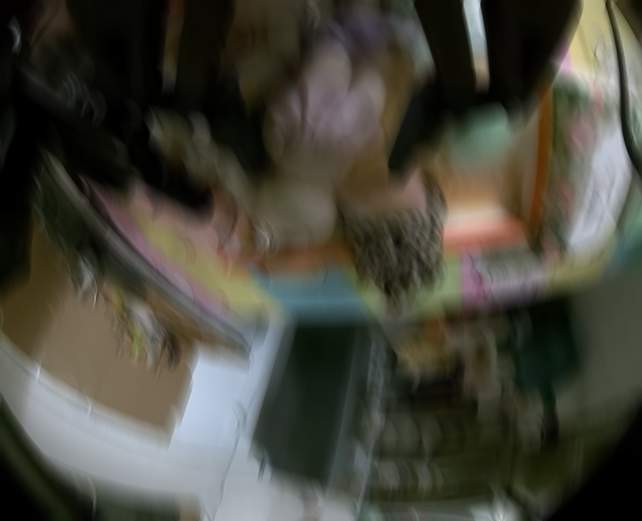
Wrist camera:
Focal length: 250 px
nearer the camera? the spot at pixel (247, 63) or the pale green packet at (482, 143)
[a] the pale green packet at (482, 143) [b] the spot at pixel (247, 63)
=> [b] the spot at pixel (247, 63)
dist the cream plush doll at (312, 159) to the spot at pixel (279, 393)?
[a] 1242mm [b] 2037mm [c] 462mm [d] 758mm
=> [b] 2037mm
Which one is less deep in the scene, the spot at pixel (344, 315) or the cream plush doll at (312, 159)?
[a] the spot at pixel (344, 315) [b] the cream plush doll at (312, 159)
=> [b] the cream plush doll at (312, 159)
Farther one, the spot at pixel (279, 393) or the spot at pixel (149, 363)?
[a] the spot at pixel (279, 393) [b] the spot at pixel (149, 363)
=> [a] the spot at pixel (279, 393)
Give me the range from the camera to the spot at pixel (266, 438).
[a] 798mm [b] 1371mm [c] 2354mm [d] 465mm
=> [b] 1371mm
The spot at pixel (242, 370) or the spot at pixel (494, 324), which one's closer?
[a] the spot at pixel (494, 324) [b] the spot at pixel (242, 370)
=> [a] the spot at pixel (494, 324)
